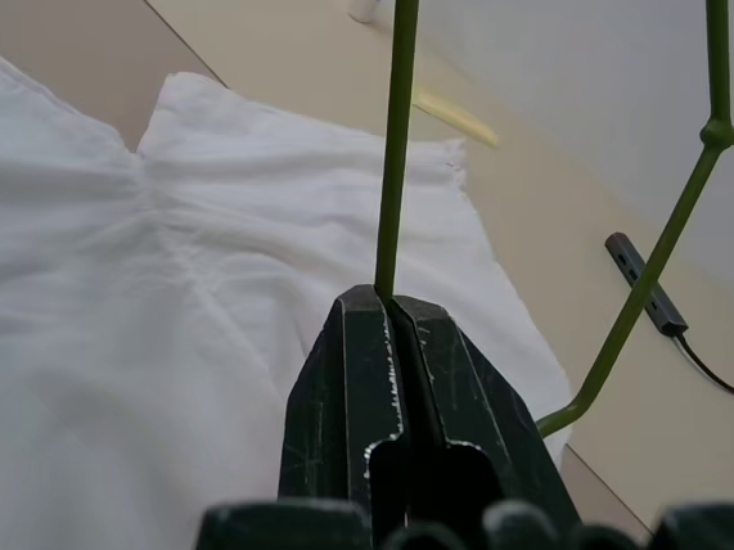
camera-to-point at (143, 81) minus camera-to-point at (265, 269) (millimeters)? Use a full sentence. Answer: How much farther the point at (143, 81) is than the point at (265, 269) from the camera: 85 millimeters.
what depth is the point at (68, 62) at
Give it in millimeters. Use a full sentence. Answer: From the lens, the point at (68, 62) is about 327 millimeters away.
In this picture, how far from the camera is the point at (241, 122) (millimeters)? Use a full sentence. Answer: From where the picture was taken, the point at (241, 122) is about 346 millimeters away.
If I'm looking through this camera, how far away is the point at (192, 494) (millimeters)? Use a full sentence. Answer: The distance between the camera and the point at (192, 494) comes out to 178 millimeters.
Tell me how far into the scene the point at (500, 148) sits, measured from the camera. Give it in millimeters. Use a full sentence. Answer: The scene depth at the point at (500, 148) is 590 millimeters.
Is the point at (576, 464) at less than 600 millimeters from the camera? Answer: Yes.
